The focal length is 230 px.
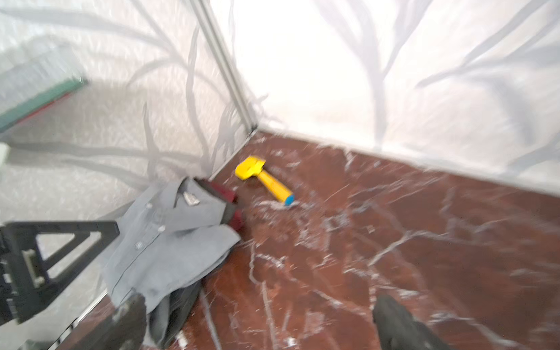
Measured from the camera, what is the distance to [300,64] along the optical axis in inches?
20.02

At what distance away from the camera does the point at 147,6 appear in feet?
1.503

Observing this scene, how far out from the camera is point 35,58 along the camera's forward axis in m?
0.344

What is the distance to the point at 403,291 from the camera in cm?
33.0

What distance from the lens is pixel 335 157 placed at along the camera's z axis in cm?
53.8

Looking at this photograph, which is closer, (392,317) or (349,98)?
(392,317)

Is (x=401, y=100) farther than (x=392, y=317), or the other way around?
(x=401, y=100)

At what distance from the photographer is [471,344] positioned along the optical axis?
28.1 centimetres

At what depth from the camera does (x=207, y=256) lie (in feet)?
1.170

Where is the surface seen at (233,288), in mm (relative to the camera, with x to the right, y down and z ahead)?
(-84, 187, 394)

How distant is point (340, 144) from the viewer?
1.839ft

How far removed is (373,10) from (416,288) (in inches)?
15.20

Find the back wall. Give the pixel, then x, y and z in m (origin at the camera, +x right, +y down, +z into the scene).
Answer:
(292, 58), at (0.024, -0.242, 0.510)

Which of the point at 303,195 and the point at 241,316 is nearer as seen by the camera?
the point at 241,316

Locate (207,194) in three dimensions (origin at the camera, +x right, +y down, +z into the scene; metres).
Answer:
(-0.160, 0.040, 0.485)

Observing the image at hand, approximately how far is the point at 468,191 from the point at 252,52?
0.509 metres

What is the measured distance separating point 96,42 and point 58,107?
5.42 inches

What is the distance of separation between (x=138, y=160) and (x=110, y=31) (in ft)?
0.840
